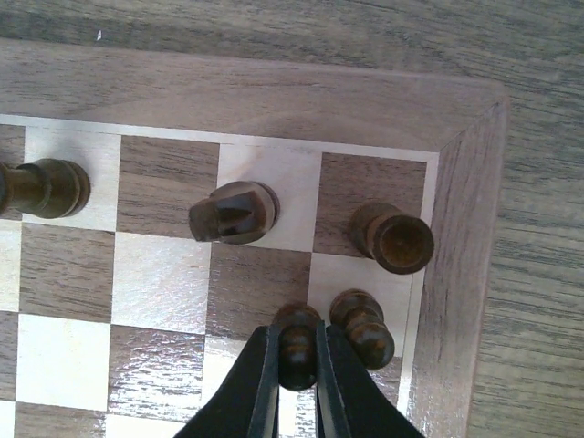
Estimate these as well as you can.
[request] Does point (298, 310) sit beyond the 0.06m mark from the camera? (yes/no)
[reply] Yes.
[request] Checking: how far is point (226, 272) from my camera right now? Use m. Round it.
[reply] 0.11m.
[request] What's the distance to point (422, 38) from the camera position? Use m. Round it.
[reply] 0.12m.
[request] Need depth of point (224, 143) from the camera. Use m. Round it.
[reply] 0.11m.
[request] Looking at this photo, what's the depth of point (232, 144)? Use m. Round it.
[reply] 0.11m.
